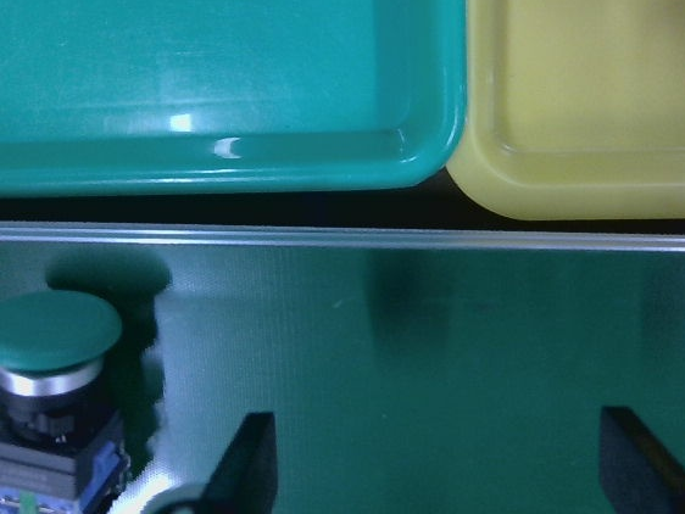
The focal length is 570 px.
Operator: How much more forward travel do the fingers need to be level with the green button @ (53, 330)?
Robot: 2.1 centimeters.
Operator: To grab the green button @ (53, 330), do I steer left or right?
Robot: Left.
Operator: Is moving up or moving down in the wrist cam view what aims the gripper at the green button @ (53, 330)?
Robot: Up.
